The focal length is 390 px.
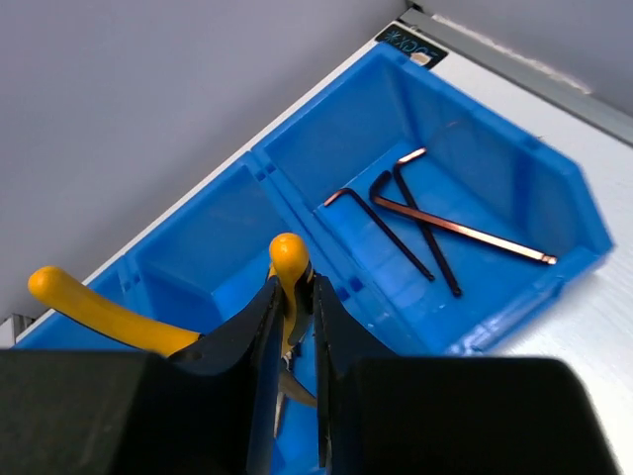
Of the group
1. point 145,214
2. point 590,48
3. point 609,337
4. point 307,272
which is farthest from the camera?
point 145,214

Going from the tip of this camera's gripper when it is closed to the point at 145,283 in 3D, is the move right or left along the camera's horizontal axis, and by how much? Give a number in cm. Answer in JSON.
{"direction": "left", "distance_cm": 14.1}

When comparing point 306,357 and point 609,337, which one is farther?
point 306,357

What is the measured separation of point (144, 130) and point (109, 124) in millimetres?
42

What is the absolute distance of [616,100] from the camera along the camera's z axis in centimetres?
35.4

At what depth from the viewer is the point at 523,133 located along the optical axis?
24.4 cm

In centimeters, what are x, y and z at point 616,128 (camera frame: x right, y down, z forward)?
(26.8, -10.3, 34.2)

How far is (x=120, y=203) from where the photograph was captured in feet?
1.802

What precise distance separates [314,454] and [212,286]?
21.7cm

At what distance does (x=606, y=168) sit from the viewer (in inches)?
12.84

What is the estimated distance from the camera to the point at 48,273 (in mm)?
139

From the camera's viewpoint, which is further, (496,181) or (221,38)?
(221,38)

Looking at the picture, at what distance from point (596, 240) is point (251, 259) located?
314mm

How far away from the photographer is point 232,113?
0.542 m

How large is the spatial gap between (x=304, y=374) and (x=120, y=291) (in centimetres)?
19.2

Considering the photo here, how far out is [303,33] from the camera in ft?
1.686

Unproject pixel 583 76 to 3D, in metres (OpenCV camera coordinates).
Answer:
(0.258, -0.161, 0.370)

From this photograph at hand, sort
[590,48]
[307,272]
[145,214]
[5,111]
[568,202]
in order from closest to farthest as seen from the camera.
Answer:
[307,272]
[568,202]
[590,48]
[5,111]
[145,214]

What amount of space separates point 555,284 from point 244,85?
443 mm

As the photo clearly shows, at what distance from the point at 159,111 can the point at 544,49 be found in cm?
44.5

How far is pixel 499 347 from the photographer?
0.297 meters

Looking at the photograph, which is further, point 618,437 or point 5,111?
point 5,111

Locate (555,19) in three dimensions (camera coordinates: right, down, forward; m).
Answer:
(0.221, -0.207, 0.354)

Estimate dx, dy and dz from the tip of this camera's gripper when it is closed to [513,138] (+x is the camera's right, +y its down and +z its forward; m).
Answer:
(0.133, -0.084, 0.097)

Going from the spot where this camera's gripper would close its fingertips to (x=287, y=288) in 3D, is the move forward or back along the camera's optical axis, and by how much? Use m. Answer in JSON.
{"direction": "back", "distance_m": 0.018}

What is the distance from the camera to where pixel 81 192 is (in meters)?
0.512

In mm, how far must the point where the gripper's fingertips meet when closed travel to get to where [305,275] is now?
22
